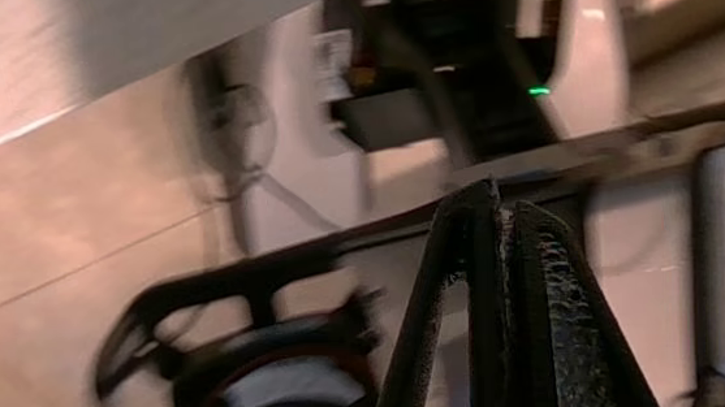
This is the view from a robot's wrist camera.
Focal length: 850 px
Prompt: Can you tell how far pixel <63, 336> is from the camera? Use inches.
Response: About 56.1 in

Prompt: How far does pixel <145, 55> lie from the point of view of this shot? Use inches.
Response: About 10.8 in

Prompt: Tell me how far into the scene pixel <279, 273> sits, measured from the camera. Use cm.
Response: About 37.7 cm

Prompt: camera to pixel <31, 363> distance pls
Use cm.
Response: About 143.1 cm

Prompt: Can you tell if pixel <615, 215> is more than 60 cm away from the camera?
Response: No

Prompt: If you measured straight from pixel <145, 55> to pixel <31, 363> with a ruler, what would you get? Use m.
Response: About 1.290 m

